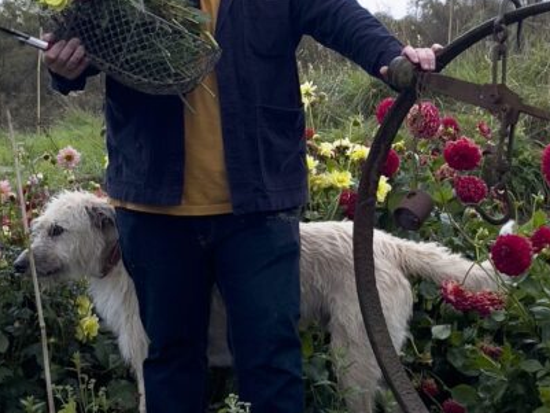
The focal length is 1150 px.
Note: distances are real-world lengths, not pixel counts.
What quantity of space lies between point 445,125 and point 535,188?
1457 millimetres

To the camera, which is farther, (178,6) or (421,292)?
(421,292)

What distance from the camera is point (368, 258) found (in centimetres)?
424

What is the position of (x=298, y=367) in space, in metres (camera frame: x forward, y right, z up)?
(4.35, 0.09, -0.60)

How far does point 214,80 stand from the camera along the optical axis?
163 inches

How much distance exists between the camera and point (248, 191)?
4.10 metres

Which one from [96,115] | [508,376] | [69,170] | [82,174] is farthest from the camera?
[96,115]

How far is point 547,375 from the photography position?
459cm

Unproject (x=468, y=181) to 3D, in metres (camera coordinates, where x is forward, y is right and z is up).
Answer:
(4.67, 0.79, 0.10)

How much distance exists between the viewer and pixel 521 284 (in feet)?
16.0

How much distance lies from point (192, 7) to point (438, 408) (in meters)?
2.12

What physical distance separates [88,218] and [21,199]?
4.38ft

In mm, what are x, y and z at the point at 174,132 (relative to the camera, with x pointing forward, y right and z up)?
(4121, -357, 265)

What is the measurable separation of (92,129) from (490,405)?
7.10 meters

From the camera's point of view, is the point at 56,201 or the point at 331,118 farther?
the point at 331,118

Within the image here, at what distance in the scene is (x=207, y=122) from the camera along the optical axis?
4181 mm

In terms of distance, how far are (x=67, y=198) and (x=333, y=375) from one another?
4.48ft

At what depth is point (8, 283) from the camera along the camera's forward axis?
16.9 ft

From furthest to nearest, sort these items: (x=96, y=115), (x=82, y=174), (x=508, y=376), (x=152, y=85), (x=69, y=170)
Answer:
(x=96, y=115), (x=82, y=174), (x=69, y=170), (x=508, y=376), (x=152, y=85)

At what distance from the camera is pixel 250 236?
13.8ft

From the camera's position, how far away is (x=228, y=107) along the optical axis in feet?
13.5

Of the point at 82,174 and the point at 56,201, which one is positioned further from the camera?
the point at 82,174

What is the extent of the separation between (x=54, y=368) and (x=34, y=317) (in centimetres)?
25
